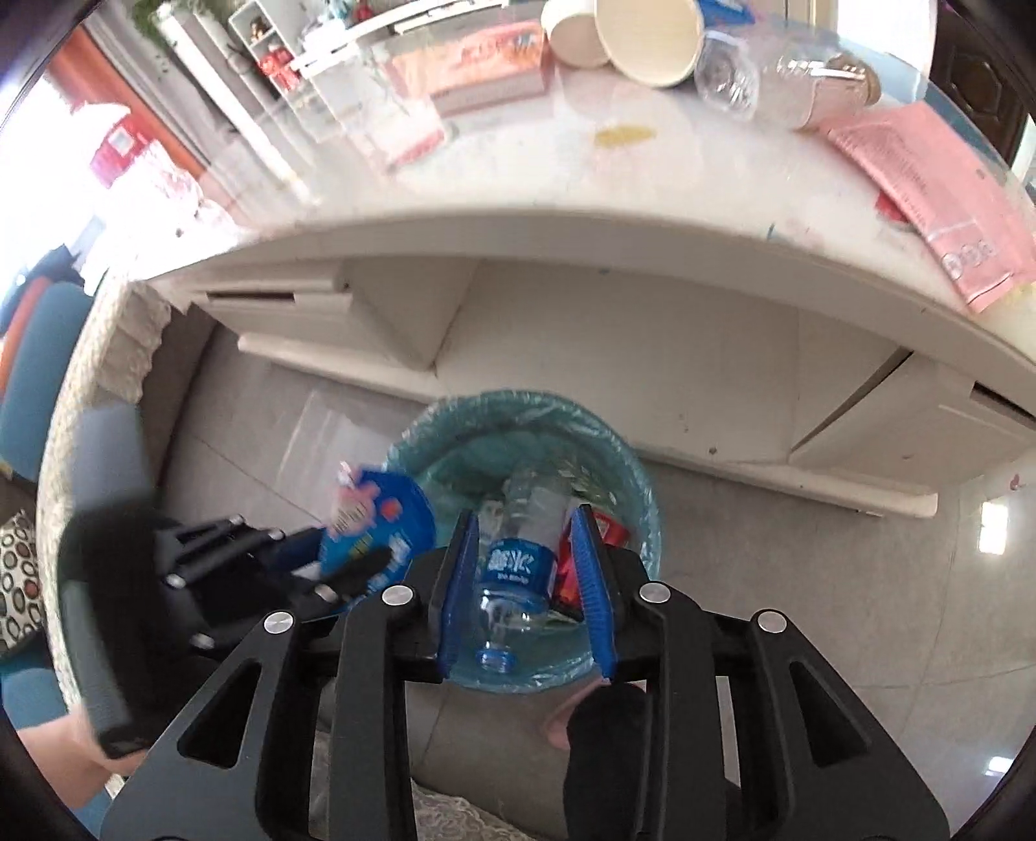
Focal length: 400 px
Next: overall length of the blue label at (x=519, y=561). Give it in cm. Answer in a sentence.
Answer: The actual length of the blue label at (x=519, y=561) is close to 5.9 centimetres.
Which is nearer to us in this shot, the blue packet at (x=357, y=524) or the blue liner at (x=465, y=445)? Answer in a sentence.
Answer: Weighing the blue packet at (x=357, y=524) against the blue liner at (x=465, y=445) for camera distance, the nearer is the blue packet.
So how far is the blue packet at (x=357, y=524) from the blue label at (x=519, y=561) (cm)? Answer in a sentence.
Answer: The distance separating the blue packet at (x=357, y=524) and the blue label at (x=519, y=561) is roughly 17.0 centimetres.
